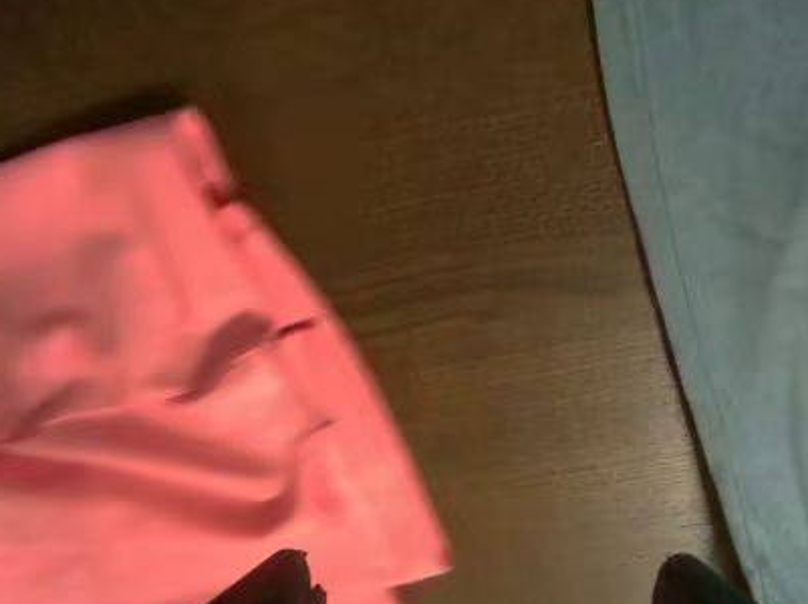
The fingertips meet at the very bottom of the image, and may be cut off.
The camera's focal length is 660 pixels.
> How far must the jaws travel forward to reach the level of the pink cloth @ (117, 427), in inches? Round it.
about 6 inches
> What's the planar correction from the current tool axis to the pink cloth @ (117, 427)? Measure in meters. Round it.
left by 0.15 meters, then down by 0.07 meters
